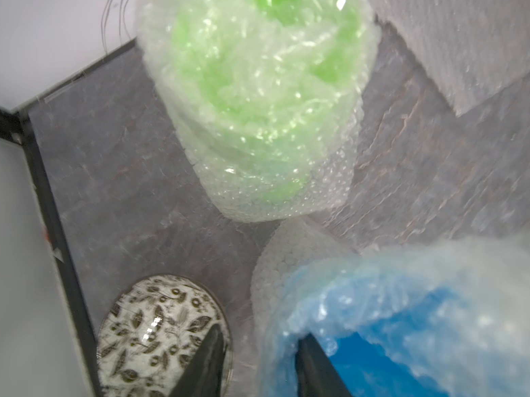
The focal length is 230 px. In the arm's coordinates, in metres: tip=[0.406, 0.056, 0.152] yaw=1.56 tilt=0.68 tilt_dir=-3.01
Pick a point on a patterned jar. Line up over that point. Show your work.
Patterned jar: at (161, 330)
Where the gripper would land: (275, 281)
Error right in the picture ~ -0.100 m
Error up in the picture ~ -0.034 m
Picture right, in the arm's axes = (cos(yaw), sin(yaw)) = (cos(1.56), sin(1.56)) = (0.011, 1.000)
Picture up, in the arm's axes = (-sin(yaw), cos(yaw)) = (-1.000, 0.011)
Move = error right * picture right + error up * picture up = -0.100 * (0.011, 1.000) + (-0.034) * (-1.000, 0.011) = (0.033, -0.100) m
Target = tip + move = (0.406, 0.056) + (0.033, -0.100) = (0.439, -0.044) m
Length of the move = sqrt(0.033**2 + (-0.100)**2) = 0.105 m
Lined up before the move (within 0.02 m)? 0.105 >= 0.02, so no
